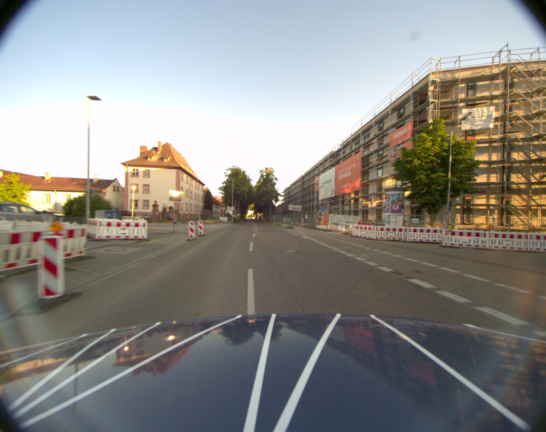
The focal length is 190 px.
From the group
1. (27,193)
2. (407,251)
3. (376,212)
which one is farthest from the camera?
(27,193)

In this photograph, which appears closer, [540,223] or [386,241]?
[386,241]

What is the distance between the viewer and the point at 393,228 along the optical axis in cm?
1422

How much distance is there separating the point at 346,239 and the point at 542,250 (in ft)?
34.0

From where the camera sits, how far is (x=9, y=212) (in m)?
11.5

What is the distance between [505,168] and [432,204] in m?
10.2

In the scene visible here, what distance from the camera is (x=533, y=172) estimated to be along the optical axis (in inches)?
705

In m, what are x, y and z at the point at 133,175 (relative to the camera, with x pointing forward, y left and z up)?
(42.26, 30.94, 9.44)

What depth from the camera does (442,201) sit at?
49.7 feet

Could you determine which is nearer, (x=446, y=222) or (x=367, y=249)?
(x=367, y=249)

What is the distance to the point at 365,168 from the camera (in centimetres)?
2870

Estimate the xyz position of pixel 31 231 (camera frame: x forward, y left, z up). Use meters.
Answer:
(6.49, 8.21, -0.44)

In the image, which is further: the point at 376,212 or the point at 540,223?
the point at 376,212

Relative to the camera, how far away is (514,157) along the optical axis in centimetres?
1818

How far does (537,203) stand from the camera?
16898 mm

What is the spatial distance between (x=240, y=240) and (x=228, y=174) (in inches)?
1283

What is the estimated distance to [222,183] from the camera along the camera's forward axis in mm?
43319

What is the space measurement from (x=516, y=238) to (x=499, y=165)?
40.6 feet

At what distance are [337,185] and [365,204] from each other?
8453 mm

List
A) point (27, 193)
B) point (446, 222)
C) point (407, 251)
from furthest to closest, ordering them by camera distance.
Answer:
point (27, 193)
point (446, 222)
point (407, 251)

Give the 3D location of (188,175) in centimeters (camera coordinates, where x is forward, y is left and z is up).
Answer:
(4745, 2111, 1060)

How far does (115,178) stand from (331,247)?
168ft

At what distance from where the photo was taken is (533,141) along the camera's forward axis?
691 inches
